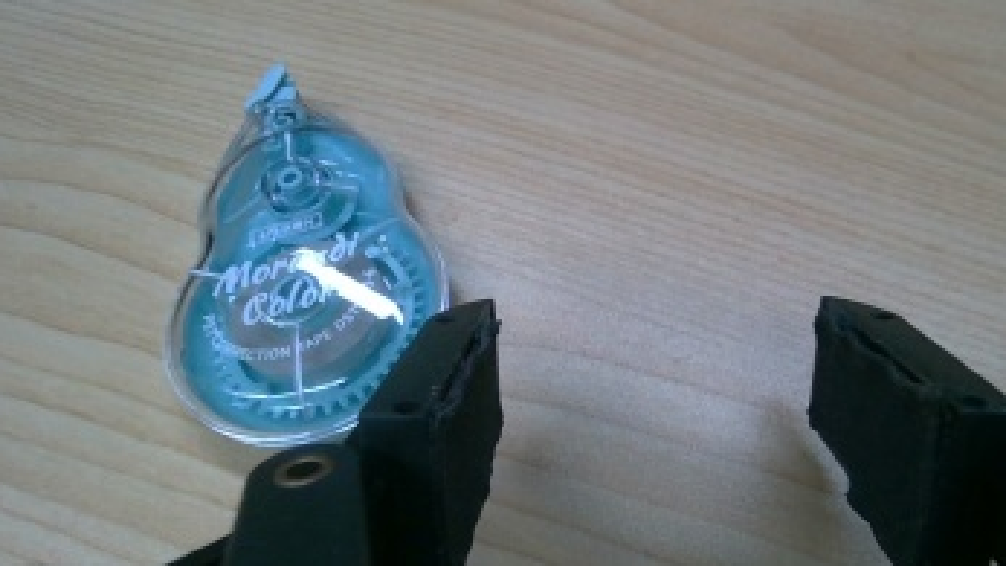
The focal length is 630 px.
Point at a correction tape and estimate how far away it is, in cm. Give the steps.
Pixel: (314, 291)
Edges: (187, 405), (382, 156)
Apparent size = √((382 - 187)² + (405 - 156)²) = 316 px
Actual size ≈ 6.3 cm
Depth = focal length · actual size / apparent size = 630 · 6.3 / 316 = 12.6 cm
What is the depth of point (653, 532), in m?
0.108
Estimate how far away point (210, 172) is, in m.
0.152
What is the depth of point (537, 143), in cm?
15.2
